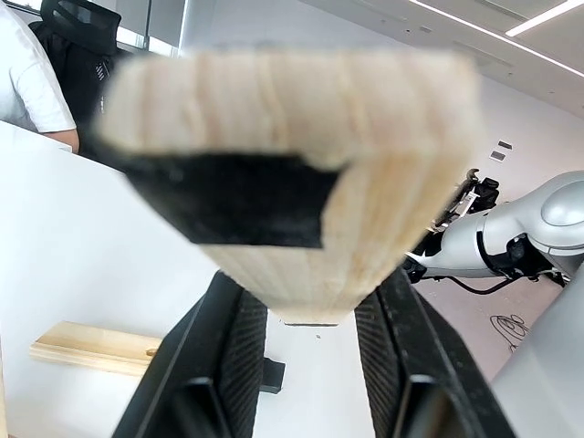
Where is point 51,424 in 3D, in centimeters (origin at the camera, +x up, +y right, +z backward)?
(-15.2, -20.2, -21.9)

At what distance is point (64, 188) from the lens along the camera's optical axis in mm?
524

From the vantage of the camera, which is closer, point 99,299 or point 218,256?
point 218,256

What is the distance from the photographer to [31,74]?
0.752 meters

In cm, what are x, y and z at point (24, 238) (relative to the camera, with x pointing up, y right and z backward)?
(-0.3, -38.7, -38.4)

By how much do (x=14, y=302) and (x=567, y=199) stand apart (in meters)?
0.548

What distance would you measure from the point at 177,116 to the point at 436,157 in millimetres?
30

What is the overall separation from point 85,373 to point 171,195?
32.4cm

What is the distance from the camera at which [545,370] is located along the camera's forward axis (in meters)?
0.174

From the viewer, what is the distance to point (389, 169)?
0.108 ft

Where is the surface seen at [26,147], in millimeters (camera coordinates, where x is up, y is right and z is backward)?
(200, -615, -613)

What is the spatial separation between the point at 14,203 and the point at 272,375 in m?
0.494

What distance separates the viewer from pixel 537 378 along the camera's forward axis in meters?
0.177

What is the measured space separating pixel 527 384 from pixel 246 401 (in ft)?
0.673

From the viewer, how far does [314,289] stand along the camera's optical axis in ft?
0.197

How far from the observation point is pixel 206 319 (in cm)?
6.2

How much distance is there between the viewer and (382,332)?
61 millimetres

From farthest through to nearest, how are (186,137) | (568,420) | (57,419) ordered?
(57,419)
(568,420)
(186,137)

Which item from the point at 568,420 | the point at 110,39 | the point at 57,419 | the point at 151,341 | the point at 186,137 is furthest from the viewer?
the point at 110,39

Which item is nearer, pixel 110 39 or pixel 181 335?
pixel 181 335

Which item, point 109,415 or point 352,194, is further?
point 109,415

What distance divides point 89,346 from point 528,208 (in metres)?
0.439

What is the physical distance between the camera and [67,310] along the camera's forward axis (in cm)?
31.3
